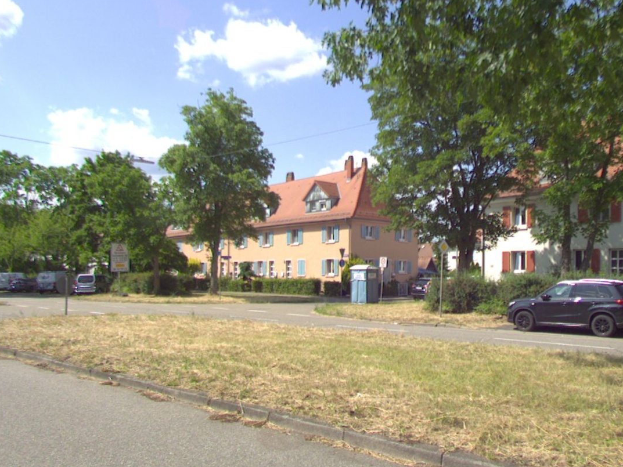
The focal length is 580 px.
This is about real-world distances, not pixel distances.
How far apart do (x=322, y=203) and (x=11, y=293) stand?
32.8m

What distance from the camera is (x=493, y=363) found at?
345 inches

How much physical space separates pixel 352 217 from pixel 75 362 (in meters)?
38.3

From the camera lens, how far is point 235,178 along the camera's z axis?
38592 mm

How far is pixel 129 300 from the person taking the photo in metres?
46.9

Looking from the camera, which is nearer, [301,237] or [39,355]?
[39,355]

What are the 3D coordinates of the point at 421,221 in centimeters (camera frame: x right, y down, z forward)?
(565, -58, 2916)

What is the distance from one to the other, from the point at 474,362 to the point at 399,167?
23.6 meters

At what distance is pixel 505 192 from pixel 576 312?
10.3 m

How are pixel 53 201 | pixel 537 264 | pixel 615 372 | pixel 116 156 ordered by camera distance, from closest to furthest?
pixel 615 372 < pixel 537 264 < pixel 116 156 < pixel 53 201

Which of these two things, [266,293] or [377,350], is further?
[266,293]

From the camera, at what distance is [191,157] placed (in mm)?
36942

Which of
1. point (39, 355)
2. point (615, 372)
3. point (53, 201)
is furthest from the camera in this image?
point (53, 201)

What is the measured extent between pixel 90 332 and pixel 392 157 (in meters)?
20.2

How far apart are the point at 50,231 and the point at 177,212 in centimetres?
3392

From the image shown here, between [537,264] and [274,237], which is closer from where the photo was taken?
[537,264]

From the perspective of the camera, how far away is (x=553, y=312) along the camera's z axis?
17.0 m

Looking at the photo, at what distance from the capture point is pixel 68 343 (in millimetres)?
12711

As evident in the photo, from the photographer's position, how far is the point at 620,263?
29736 mm

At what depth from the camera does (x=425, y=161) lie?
2931 centimetres

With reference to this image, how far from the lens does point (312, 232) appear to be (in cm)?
5119

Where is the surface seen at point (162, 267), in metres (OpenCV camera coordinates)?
(-12.73, 2.94, 51.47)

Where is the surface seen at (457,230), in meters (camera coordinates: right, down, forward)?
(7.39, -0.16, 28.69)
